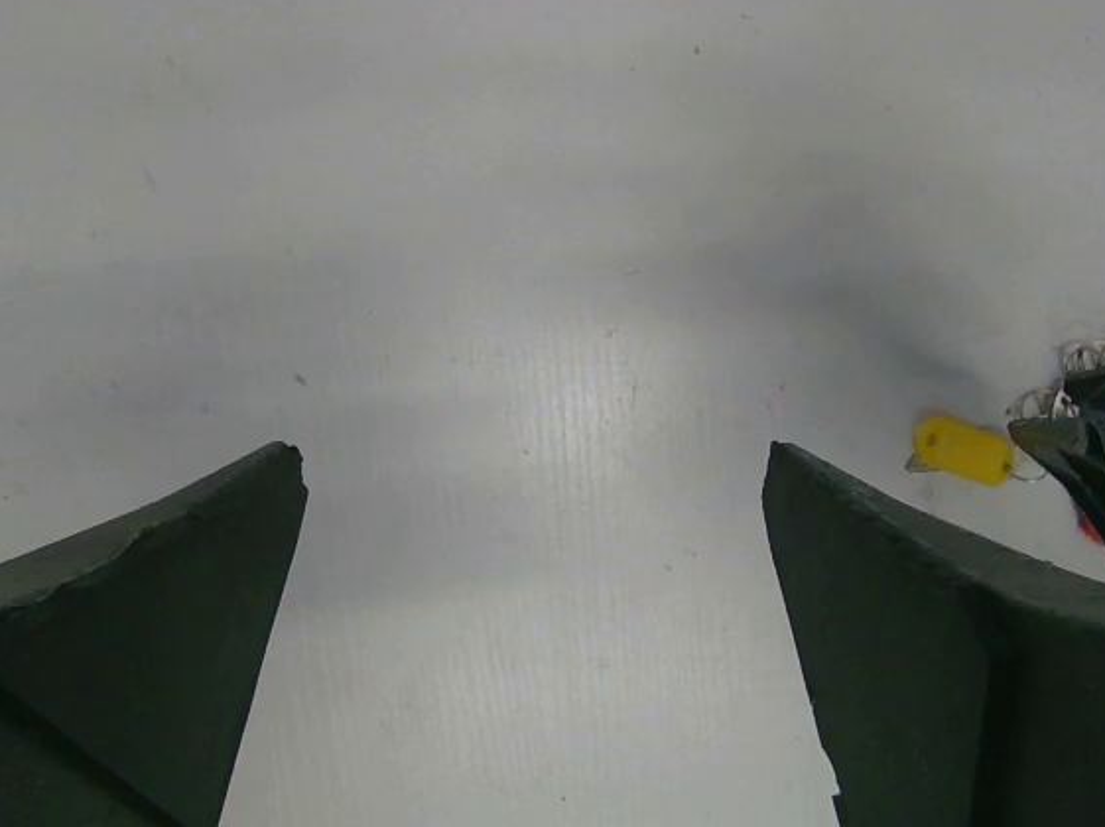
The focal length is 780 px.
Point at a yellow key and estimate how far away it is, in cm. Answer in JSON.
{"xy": [956, 447], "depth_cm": 33.1}
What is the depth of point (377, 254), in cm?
29.3
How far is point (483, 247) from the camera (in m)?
0.301
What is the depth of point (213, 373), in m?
0.281
